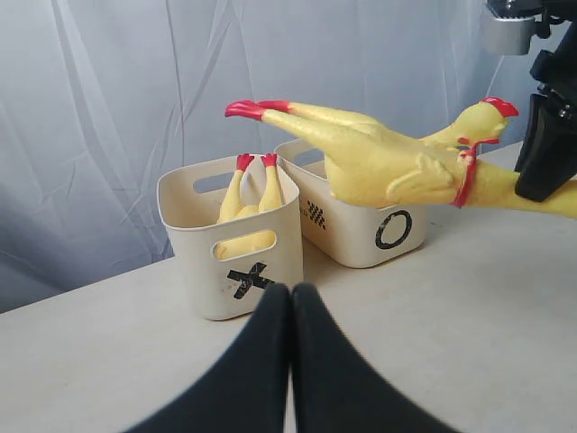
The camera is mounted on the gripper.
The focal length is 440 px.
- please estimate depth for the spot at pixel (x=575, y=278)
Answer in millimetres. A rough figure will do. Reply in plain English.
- That's 570 mm.
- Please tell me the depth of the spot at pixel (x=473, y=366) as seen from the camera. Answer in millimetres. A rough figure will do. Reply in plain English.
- Around 462 mm.
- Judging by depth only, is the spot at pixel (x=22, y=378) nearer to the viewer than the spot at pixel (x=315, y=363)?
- no
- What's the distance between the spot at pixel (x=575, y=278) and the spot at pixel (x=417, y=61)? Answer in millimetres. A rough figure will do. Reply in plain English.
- Around 586 mm.
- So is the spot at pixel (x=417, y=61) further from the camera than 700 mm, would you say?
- yes
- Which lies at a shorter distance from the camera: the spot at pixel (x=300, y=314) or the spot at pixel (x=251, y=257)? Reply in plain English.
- Looks like the spot at pixel (x=300, y=314).
